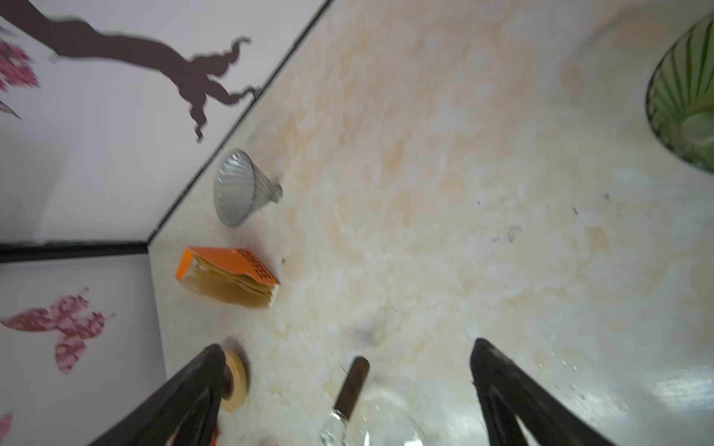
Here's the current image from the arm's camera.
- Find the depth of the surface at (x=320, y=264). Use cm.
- 38.3cm
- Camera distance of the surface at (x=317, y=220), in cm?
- 39.3cm
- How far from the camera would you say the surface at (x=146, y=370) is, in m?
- 0.677m
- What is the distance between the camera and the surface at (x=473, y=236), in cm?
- 26.8cm
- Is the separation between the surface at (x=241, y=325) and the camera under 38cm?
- nope
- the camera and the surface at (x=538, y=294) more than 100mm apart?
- yep
